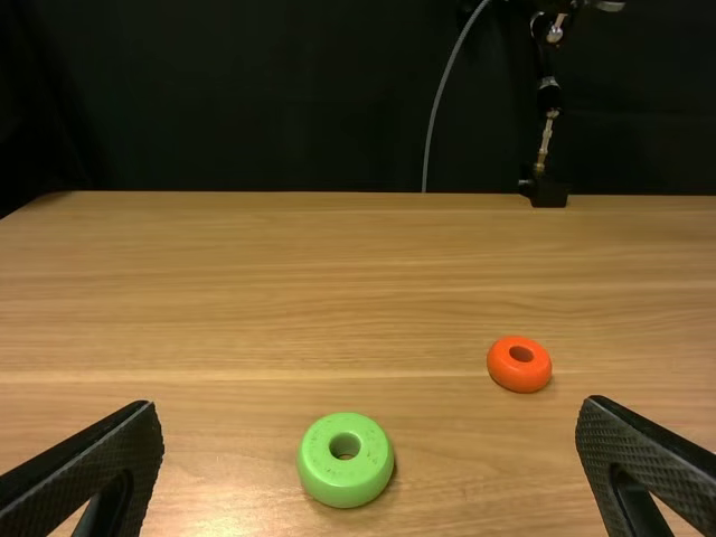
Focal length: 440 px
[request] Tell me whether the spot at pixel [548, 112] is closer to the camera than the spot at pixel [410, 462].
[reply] No.
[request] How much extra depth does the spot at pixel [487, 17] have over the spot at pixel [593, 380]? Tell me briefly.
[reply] That's about 28.3 centimeters.
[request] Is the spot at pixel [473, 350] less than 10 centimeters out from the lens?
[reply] No.
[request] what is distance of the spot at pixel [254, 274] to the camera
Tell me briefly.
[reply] I'd say 42.1 centimeters.
